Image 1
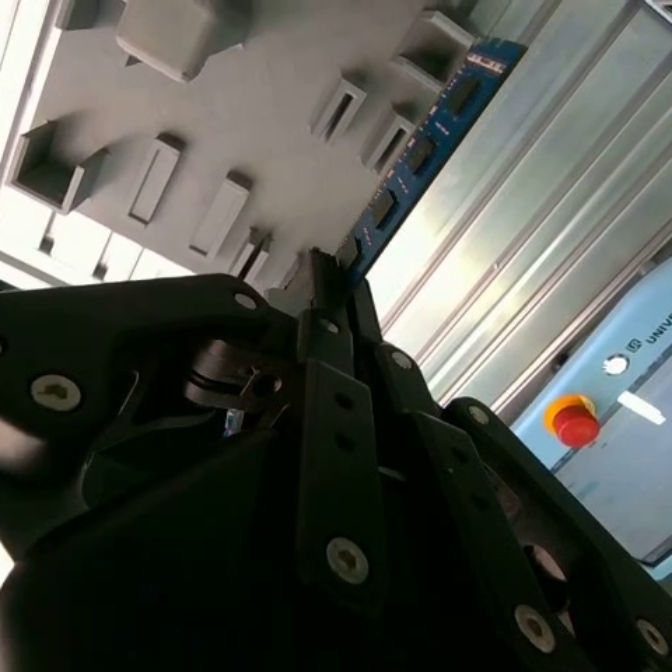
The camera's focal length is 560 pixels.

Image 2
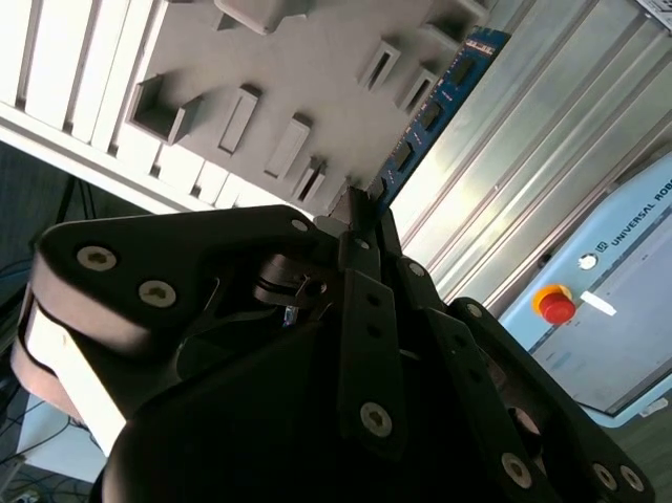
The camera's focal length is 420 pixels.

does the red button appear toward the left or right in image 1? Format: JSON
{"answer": "right"}
